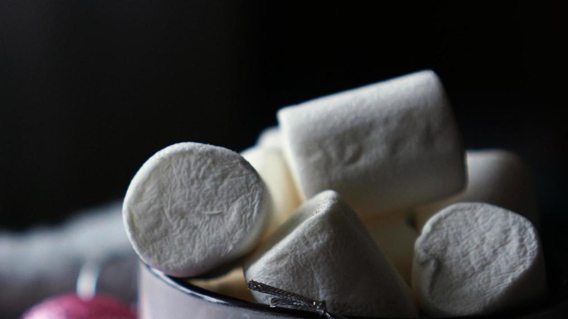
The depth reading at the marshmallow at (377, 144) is 243 millimetres.
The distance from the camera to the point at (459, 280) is 224 millimetres.
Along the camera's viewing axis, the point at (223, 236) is 224 millimetres out.
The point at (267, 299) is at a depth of 220 millimetres.
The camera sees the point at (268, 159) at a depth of 254 millimetres.
